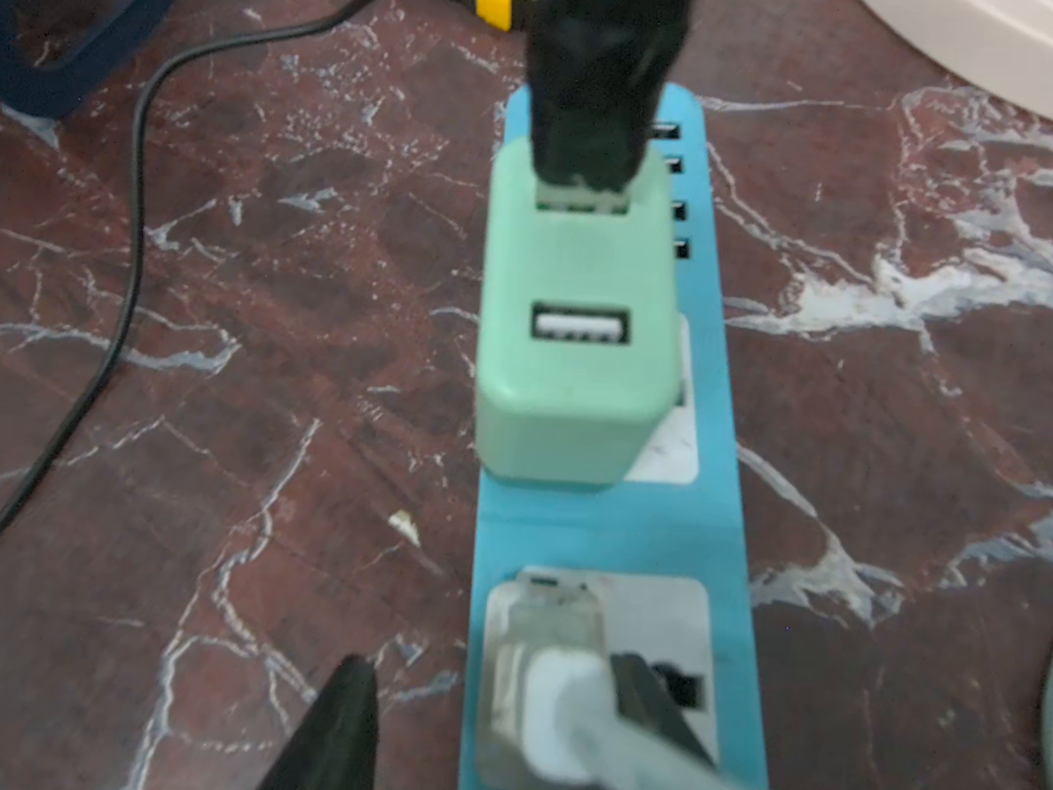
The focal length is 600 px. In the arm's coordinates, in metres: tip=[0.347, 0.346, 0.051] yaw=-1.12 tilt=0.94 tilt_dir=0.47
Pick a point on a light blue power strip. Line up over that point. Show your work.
Light blue power strip: pixel (609, 531)
Going straight down, the gripper lands at: (490, 685)
Error right in the image ~ 0.021 m
Error up in the image ~ 0.023 m
Image right, in the arm's axes = (cos(yaw), sin(yaw)) = (cos(-1.12), sin(-1.12)) = (0.436, -0.900)
Image up, in the arm's axes = (-sin(yaw), cos(yaw)) = (0.900, 0.436)
Move = error right * image right + error up * image up = 0.021 * (0.436, -0.900) + 0.023 * (0.900, 0.436) = (0.030, -0.009) m
New position = tip + move = (0.347, 0.346) + (0.030, -0.009) = (0.377, 0.337) m
Distance to move = sqrt(0.030**2 + (-0.009)**2) = 0.031 m
Lined up to begin with (within 0.02 m)? 0.031 >= 0.02, so no
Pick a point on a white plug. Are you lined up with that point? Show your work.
White plug: pixel (549, 706)
Going straight down, the gripper lands at: (490, 685)
Error right in the image ~ 0.008 m
Error up in the image ~ -0.002 m
Image right, in the arm's axes = (cos(yaw), sin(yaw)) = (cos(-1.12), sin(-1.12)) = (0.436, -0.900)
Image up, in the arm's axes = (-sin(yaw), cos(yaw)) = (0.900, 0.436)
Move = error right * image right + error up * image up = 0.008 * (0.436, -0.900) + (-0.002) * (0.900, 0.436) = (0.002, -0.008) m
New position = tip + move = (0.347, 0.346) + (0.002, -0.008) = (0.349, 0.338) m
Distance to move = sqrt(0.002**2 + (-0.008)**2) = 0.008 m
Lined up (within 0.02 m)? 0.008 < 0.02, so yes
